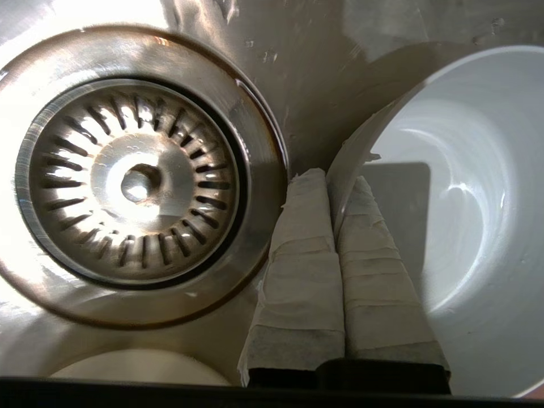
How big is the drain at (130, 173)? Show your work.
Actual size ≈ 8.0 cm
Opposite edges: (97, 278), (158, 85)
Size in pixels = √((158 − 97)² + (278 − 85)²) = 202 px
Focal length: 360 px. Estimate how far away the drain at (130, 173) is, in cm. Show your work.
Depth = focal length × actual size / size in pixels = 360 × 8.0 / 202 = 14.3 cm
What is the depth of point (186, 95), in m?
0.140
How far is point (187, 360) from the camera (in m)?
0.154
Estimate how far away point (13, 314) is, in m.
0.141
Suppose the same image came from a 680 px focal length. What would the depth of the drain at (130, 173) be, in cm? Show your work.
Depth = focal length × actual size / size in pixels = 680 × 8.0 / 202 = 26.9 cm
